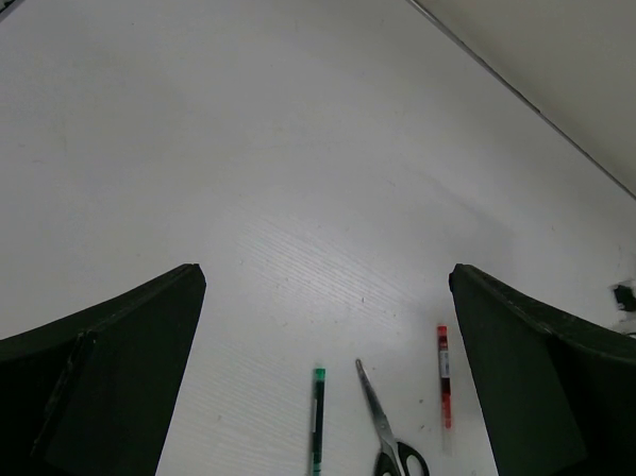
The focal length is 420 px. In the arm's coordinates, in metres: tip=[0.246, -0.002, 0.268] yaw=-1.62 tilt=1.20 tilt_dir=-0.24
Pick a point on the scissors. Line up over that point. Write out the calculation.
Scissors: pixel (394, 455)
Spot straight below the gripper: (208, 314)
Gap right in the image ≈ 0.194 m
Gap up in the image ≈ -0.139 m
Image right, in the arm's axes = (cos(yaw), sin(yaw)) = (cos(-1.62), sin(-1.62)) = (-0.049, -0.999)
Image up, in the arm's axes = (-sin(yaw), cos(yaw)) = (0.999, -0.049)
Move = gap right * image right + gap up * image up = 0.194 * (-0.049, -0.999) + (-0.139) * (0.999, -0.049) = (-0.148, -0.187) m
Target = tip + move = (0.246, -0.002) + (-0.148, -0.187) = (0.098, -0.189) m
Length of the move = sqrt((-0.148)^2 + (-0.187)^2) = 0.238 m
Lined up to begin with (within 0.02 m)? 0.238 >= 0.02, so no
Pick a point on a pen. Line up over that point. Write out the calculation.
Pen: pixel (320, 374)
Spot straight below the gripper: (208, 314)
Gap right in the image ≈ 0.110 m
Gap up in the image ≈ -0.056 m
Image right, in the arm's axes = (cos(yaw), sin(yaw)) = (cos(-1.62), sin(-1.62)) = (-0.049, -0.999)
Image up, in the arm's axes = (-sin(yaw), cos(yaw)) = (0.999, -0.049)
Move = gap right * image right + gap up * image up = 0.110 * (-0.049, -0.999) + (-0.056) * (0.999, -0.049) = (-0.061, -0.107) m
Target = tip + move = (0.246, -0.002) + (-0.061, -0.107) = (0.185, -0.109) m
Length of the move = sqrt((-0.061)^2 + (-0.107)^2) = 0.123 m
Lined up to begin with (within 0.02 m)? 0.123 >= 0.02, so no
